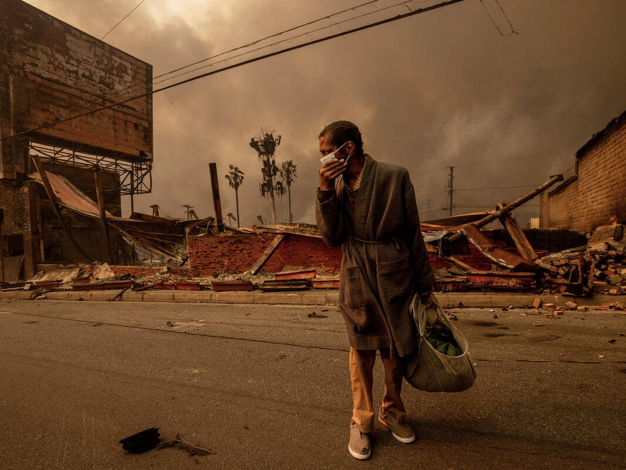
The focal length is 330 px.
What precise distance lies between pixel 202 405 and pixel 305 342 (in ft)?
5.60

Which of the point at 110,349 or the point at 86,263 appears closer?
the point at 110,349

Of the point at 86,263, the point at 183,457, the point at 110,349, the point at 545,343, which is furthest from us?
the point at 86,263

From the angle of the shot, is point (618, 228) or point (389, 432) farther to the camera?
point (618, 228)

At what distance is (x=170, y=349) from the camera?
4133 millimetres

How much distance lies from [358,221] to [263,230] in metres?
9.26

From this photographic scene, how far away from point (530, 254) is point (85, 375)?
310 inches

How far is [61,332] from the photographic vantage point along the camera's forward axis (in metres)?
5.48

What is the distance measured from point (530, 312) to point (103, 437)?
5470 mm

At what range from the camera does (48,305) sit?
9.20m

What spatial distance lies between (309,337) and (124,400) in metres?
2.18

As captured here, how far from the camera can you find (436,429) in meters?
2.01

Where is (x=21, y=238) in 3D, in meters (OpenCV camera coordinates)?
(-14.27, 0.19, 16.69)

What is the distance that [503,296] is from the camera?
5712mm

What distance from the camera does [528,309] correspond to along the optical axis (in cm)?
519

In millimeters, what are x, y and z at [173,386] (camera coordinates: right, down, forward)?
(-1235, 1347, 2976)

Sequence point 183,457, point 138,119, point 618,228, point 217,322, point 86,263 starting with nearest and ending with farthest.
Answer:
1. point 183,457
2. point 217,322
3. point 618,228
4. point 86,263
5. point 138,119

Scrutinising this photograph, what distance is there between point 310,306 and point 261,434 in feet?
15.6

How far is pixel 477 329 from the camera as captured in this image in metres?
4.24

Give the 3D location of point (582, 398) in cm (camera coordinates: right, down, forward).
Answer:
(188, 114, 223)

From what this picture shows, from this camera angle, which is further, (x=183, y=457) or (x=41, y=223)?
(x=41, y=223)

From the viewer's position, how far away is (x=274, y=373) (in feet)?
10.3

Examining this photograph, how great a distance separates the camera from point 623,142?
9789 mm
